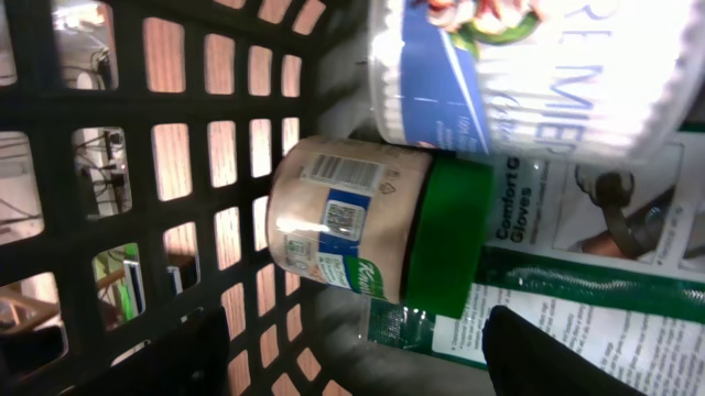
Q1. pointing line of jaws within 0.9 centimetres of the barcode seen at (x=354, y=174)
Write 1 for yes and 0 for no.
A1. 0

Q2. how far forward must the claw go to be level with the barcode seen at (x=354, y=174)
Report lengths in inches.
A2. Still 2.2 inches.

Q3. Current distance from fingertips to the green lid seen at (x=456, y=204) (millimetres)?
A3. roughly 57 millimetres

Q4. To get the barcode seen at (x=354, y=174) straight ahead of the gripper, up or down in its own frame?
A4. It's up.

